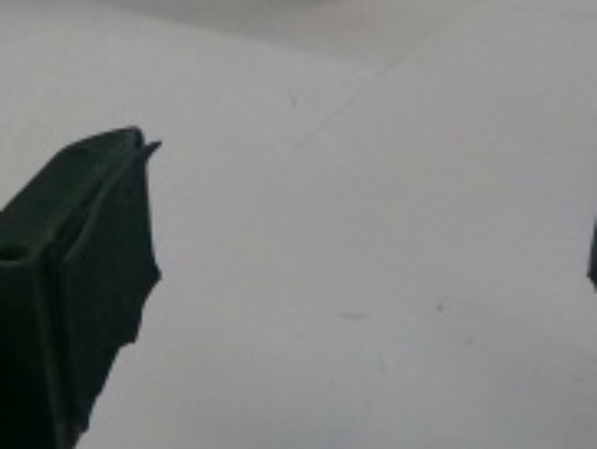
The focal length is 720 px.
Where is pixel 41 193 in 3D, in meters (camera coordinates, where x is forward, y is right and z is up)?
(0.083, -0.030, 0.004)

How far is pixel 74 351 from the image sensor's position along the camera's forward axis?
77mm

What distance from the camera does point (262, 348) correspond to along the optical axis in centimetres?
18.3

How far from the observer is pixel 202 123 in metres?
0.268

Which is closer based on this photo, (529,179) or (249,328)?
(249,328)

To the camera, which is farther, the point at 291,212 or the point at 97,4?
the point at 97,4

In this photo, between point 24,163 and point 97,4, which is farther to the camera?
point 97,4

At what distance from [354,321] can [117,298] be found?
0.103m

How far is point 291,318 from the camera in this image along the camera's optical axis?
0.621ft

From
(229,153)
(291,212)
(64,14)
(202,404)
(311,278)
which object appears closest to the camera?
(202,404)

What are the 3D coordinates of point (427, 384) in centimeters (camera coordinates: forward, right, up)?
(16.8, 3.0, -3.7)

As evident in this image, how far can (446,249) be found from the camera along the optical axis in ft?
0.656

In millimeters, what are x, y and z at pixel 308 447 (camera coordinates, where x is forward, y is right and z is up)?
(161, 2, -48)

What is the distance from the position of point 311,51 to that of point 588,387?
0.613ft

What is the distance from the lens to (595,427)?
0.155 meters

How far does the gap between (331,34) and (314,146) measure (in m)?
0.085

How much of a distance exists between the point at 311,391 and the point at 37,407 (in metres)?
0.103

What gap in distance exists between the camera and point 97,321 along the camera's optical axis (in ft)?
0.278

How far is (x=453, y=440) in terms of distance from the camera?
0.157 metres

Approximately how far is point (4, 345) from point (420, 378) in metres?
0.116

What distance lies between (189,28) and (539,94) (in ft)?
0.551

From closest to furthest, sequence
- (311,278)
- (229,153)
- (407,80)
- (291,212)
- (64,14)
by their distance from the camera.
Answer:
(311,278) < (291,212) < (229,153) < (407,80) < (64,14)

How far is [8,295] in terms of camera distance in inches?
2.79
